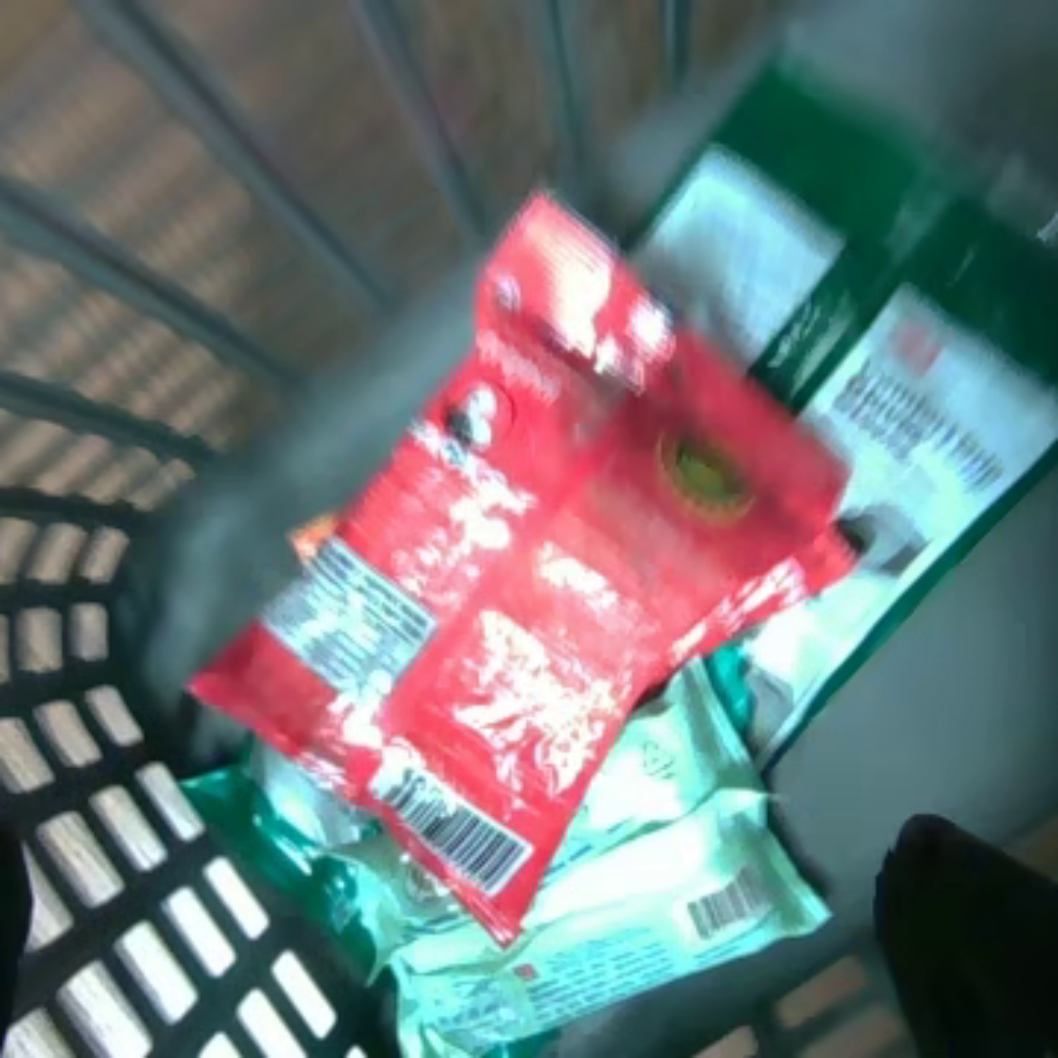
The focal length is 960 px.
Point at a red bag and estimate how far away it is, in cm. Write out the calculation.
Location: (586, 527)
Opposite edges: (353, 798), (713, 356)
Size in the image = √((713 - 353)² + (798 - 356)²) = 570 px
Real size ≈ 15.6 cm
Distance from the camera = focal length · real size / size in the image = 960 · 15.6 / 570 = 26.3 cm
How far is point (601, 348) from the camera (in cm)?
25.5
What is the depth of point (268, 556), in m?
0.319
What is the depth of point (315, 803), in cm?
30.2
